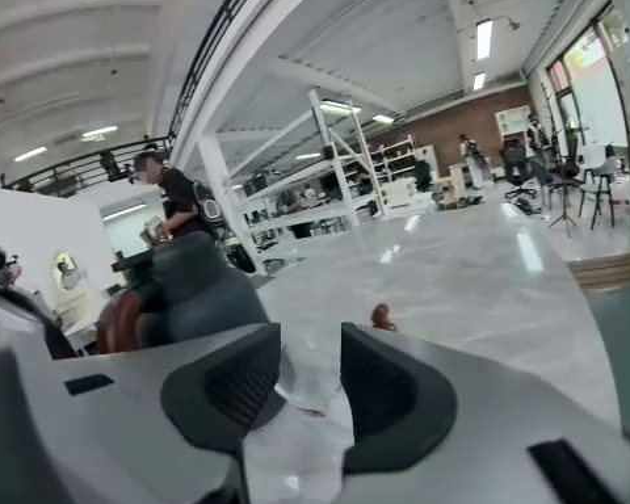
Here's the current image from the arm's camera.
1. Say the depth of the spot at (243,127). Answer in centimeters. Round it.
318 centimeters
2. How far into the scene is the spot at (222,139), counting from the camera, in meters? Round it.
3.04 meters
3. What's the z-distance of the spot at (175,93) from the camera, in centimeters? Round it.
367 centimeters
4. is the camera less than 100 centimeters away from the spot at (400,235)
yes
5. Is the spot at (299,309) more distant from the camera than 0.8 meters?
no
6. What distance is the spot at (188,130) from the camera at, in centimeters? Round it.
244 centimeters
